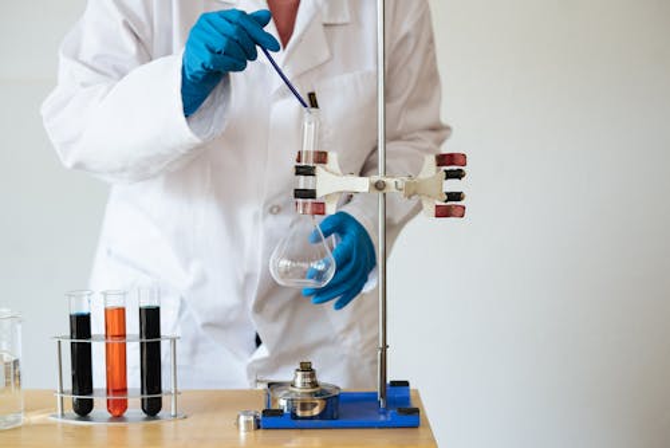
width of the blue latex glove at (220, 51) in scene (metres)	0.08
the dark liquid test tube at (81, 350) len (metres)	0.15
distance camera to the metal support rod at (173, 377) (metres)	1.71
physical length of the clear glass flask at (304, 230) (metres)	0.22
